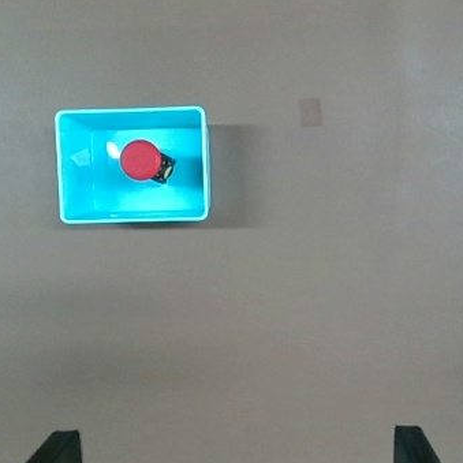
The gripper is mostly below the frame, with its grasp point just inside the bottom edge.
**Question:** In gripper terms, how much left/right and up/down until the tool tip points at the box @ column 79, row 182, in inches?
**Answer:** Left 7.6 inches, then up 3.5 inches.

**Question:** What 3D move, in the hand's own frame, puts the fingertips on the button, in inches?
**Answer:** Left 4.5 inches, then up 4.4 inches, then forward 13.5 inches.

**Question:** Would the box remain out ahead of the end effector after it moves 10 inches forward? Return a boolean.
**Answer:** True

